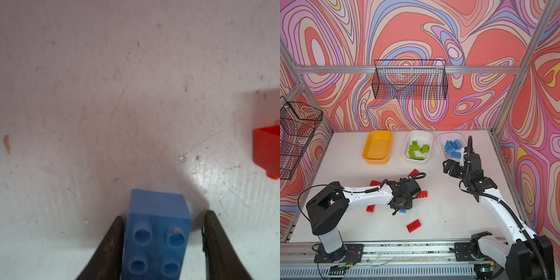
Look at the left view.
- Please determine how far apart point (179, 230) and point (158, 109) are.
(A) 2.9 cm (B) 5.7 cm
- B
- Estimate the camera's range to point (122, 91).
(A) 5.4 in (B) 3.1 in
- B
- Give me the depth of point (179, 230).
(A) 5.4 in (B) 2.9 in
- B
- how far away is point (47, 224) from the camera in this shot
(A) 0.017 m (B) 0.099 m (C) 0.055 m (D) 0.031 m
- B
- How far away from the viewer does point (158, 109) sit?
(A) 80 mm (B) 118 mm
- A
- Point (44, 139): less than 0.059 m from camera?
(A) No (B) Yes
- A
